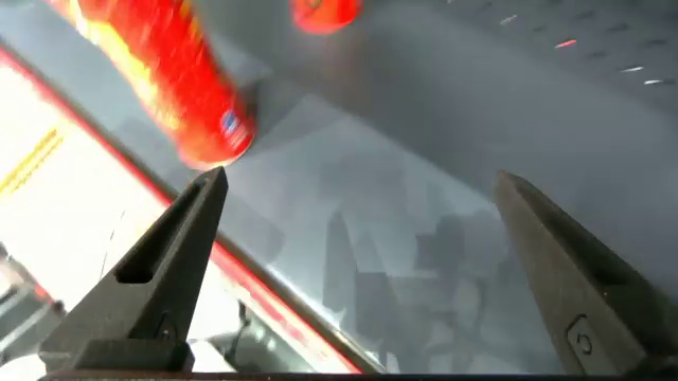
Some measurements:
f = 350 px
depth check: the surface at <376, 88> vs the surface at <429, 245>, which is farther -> The surface at <376, 88>
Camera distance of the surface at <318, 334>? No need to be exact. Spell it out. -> Nine inches
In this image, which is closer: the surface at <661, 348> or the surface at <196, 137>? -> The surface at <661, 348>
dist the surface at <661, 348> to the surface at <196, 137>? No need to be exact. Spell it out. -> Ten inches
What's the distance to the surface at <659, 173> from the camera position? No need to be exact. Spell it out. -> Ten inches
